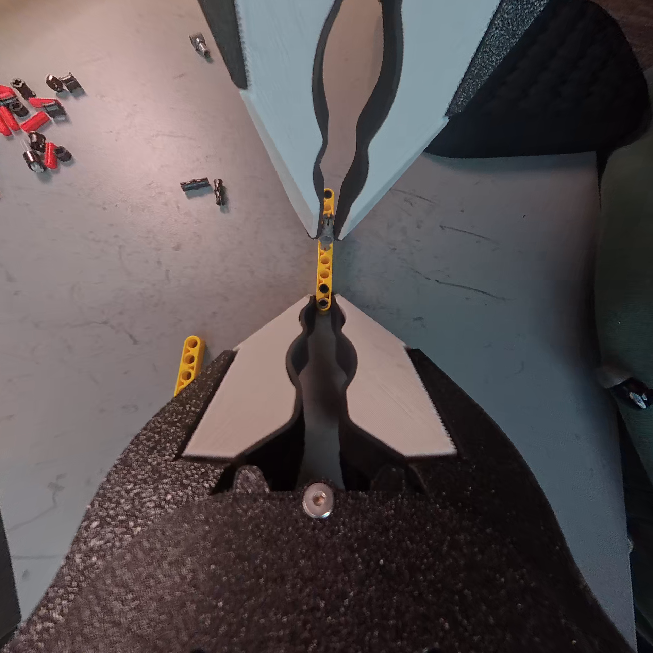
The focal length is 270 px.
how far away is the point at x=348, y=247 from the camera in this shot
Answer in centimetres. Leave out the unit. 16.5
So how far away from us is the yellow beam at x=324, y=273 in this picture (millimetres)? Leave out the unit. 148
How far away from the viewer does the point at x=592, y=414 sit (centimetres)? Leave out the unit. 15.0
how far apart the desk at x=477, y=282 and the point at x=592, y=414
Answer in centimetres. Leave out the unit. 9.4
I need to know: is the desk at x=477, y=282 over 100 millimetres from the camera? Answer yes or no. Yes
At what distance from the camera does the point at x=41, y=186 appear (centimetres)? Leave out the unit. 16.0
